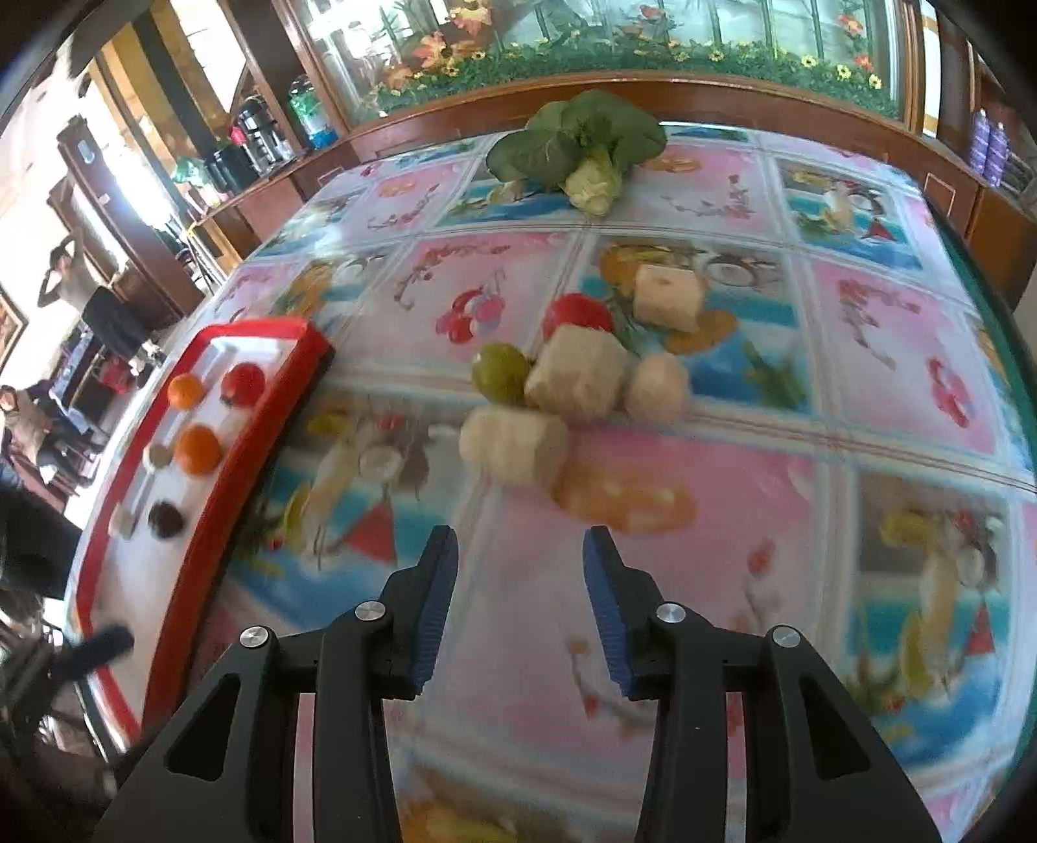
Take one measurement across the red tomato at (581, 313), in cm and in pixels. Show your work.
Physical size ≈ 2.7 cm
Edges: (544, 318), (608, 310)
Apparent size = √((608 - 544)² + (318 - 310)²) = 64 px
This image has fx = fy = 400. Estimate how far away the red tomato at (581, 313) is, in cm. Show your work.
Distance from the camera = focal length · physical size / apparent size = 400 · 2.7 / 64 = 16.9 cm
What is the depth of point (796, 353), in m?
0.155
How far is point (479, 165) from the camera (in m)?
0.338
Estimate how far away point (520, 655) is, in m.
0.122
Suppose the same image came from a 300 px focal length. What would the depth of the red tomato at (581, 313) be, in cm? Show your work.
Distance from the camera = focal length · physical size / apparent size = 300 · 2.7 / 64 = 12.7 cm
